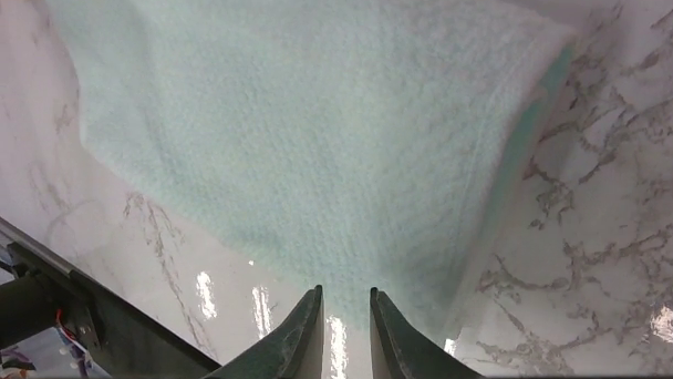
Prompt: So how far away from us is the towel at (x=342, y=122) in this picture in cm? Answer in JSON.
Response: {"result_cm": 16.1}

